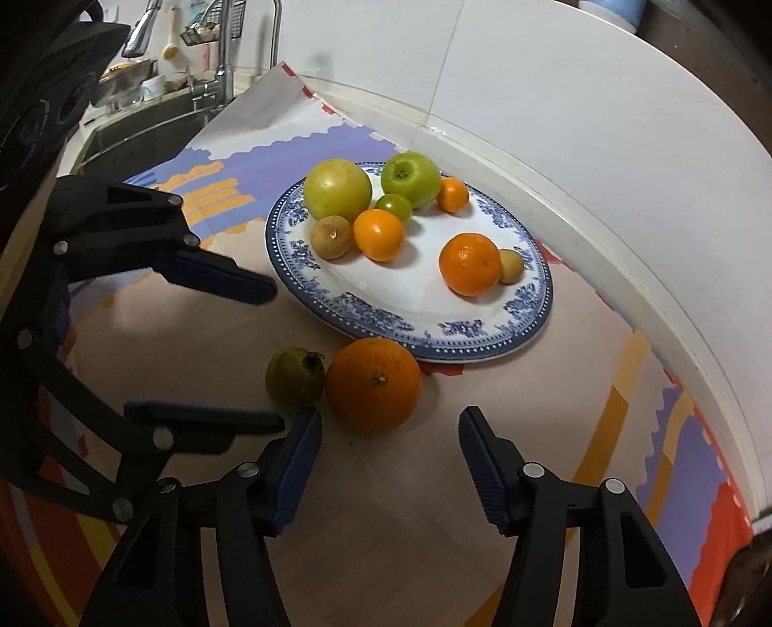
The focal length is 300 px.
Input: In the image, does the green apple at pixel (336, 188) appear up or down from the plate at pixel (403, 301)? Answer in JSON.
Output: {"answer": "up"}
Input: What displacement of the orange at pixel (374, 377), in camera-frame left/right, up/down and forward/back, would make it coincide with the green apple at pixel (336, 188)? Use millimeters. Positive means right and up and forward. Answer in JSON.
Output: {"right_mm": -29, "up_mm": 111, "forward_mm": 64}
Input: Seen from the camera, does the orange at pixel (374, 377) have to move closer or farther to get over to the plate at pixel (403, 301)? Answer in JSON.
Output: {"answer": "farther"}
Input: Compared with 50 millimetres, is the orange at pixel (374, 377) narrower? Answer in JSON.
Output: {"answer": true}
